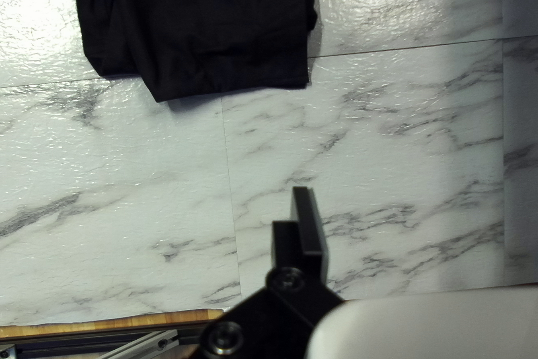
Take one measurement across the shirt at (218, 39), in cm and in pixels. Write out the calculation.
Real size ≈ 23.6 cm
Opposite edges: (82, 39), (307, 39)
Size in pixels = 307 − 82 = 225 px
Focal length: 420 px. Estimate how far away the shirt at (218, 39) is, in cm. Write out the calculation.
Distance from the camera = focal length × real size ÷ size in pixels = 420 × 23.6 ÷ 225 = 44.1 cm
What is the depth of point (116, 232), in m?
0.48
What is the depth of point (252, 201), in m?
0.48
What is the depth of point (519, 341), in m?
0.07
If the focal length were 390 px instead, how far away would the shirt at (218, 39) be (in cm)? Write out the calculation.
Distance from the camera = focal length × real size ÷ size in pixels = 390 × 23.6 ÷ 225 = 40.9 cm
